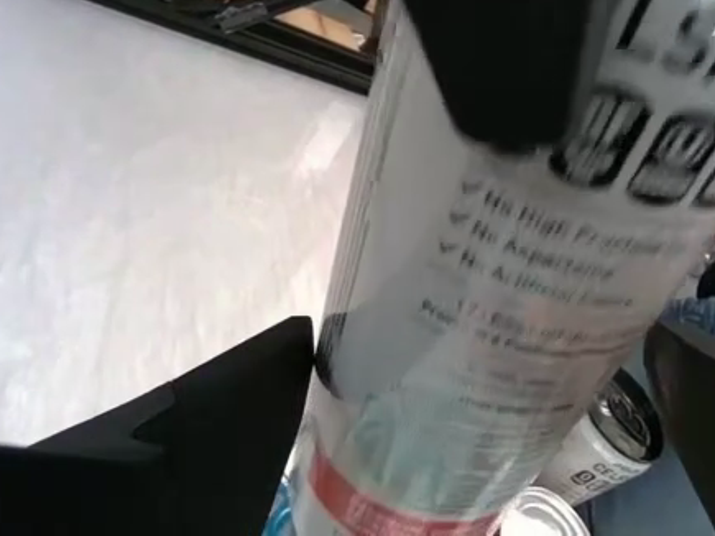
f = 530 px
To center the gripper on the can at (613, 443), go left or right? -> right
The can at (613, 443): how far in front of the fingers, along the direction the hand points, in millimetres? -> 106
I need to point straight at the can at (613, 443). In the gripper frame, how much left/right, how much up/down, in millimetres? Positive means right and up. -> [77, -117]
